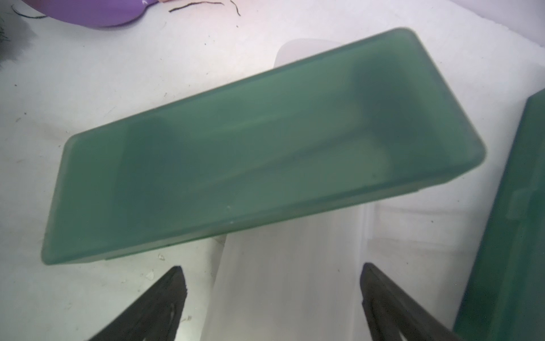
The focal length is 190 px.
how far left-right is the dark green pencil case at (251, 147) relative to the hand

Compared with the fingertips, the dark green pencil case sits off to the side by 0.9 centimetres left.

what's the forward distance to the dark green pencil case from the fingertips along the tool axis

Along the tool axis, the dark green pencil case sits beyond the tool tip by 2.3 centimetres.

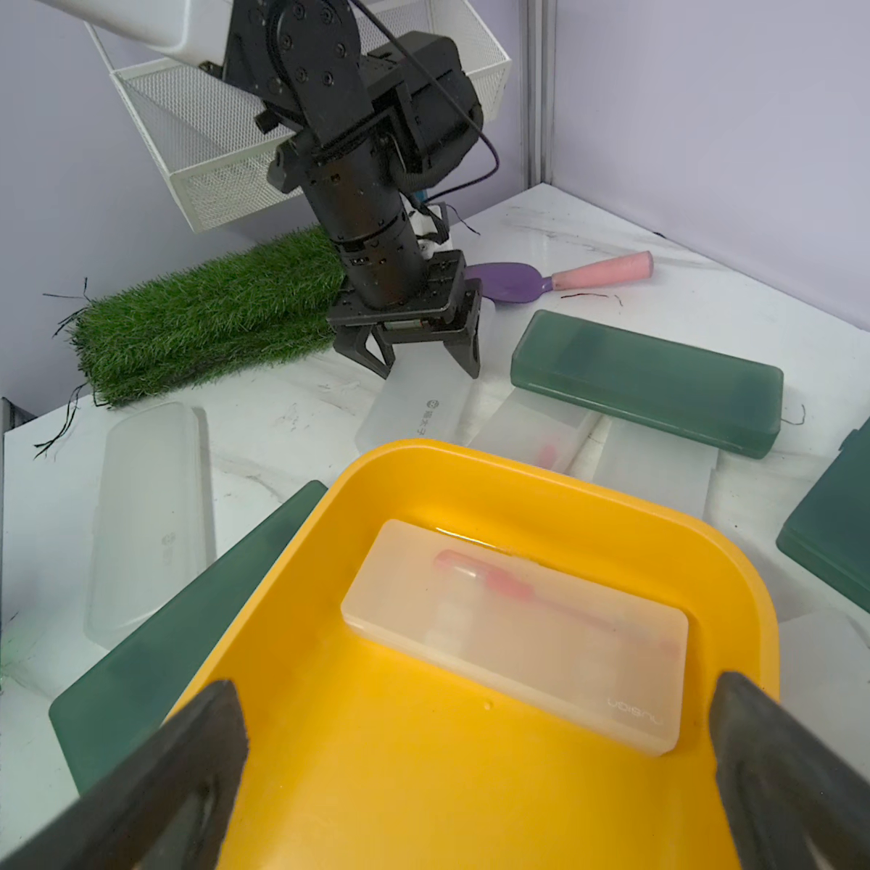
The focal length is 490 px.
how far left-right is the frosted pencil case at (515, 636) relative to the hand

Compared with the fingertips, the frosted pencil case sits off to the side by 2.5 centimetres right.

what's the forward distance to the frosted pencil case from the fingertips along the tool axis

Along the tool axis, the frosted pencil case sits beyond the tool tip by 13.5 centimetres.

